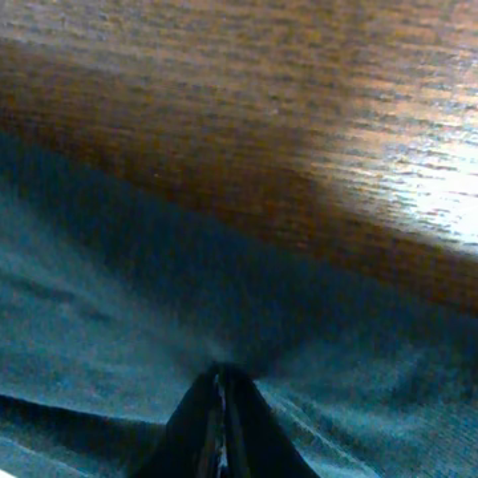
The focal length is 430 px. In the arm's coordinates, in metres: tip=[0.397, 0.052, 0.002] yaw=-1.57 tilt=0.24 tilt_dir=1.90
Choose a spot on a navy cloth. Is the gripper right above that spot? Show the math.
Navy cloth: pixel (27, 300)
Where the gripper would land: (230, 364)
Offset right in the picture ≈ -0.047 m
Offset up in the picture ≈ 0.016 m
Picture right, in the arm's axes = (cos(yaw), sin(yaw)) = (cos(-1.57), sin(-1.57)) = (0.001, -1.000)
Picture up, in the arm's axes = (-sin(yaw), cos(yaw)) = (1.000, 0.001)
Move = offset right × picture right + offset up × picture up = -0.047 × (0.001, -1.000) + 0.016 × (1.000, 0.001) = (0.016, 0.047) m
Goal = tip + move = (0.397, 0.052) + (0.016, 0.047) = (0.413, 0.099) m
Length of the move = √(0.016² + 0.047²) = 0.050 m
Lined up (within 0.02 m)? 0.050 ≥ 0.02, so no
